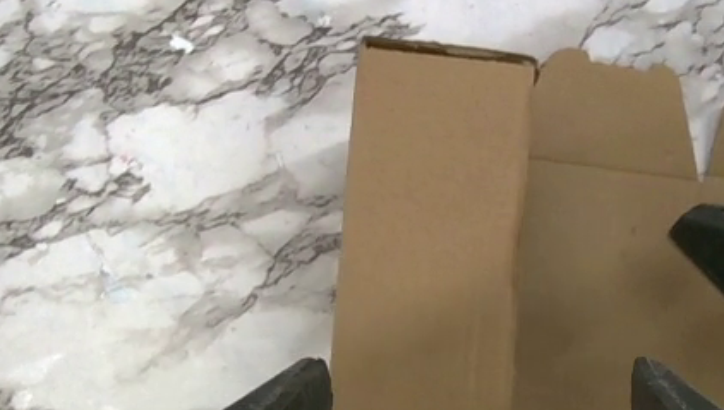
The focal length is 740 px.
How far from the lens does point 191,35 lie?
12.27 inches

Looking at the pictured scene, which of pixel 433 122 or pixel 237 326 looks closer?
pixel 433 122

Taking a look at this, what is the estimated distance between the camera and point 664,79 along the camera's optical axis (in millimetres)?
314

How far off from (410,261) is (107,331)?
0.139 metres

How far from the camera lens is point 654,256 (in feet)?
0.984

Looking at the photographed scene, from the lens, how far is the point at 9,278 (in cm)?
29.4

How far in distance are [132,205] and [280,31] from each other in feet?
0.287

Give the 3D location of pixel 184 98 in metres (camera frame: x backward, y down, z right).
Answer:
(-0.307, -0.039, -0.065)

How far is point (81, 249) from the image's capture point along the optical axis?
0.297 meters

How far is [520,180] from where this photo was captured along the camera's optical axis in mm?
208

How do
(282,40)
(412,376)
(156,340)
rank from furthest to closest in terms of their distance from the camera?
(282,40) > (156,340) > (412,376)

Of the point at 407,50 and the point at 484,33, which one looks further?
the point at 484,33

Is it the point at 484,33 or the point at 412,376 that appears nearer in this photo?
the point at 412,376

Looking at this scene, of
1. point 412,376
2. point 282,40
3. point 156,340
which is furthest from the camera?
point 282,40

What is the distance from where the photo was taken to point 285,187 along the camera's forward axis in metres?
0.302

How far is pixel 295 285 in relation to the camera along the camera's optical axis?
296 millimetres

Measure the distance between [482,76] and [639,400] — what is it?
0.370 ft

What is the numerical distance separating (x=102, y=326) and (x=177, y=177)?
6.1 centimetres

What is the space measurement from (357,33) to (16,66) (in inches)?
4.92

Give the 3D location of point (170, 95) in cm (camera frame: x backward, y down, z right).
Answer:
(-30.7, -4.1, -7.0)

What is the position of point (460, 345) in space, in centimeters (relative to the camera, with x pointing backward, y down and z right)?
(-20.1, 3.9, 2.7)

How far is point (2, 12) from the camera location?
12.26 inches

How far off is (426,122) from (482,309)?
0.055m
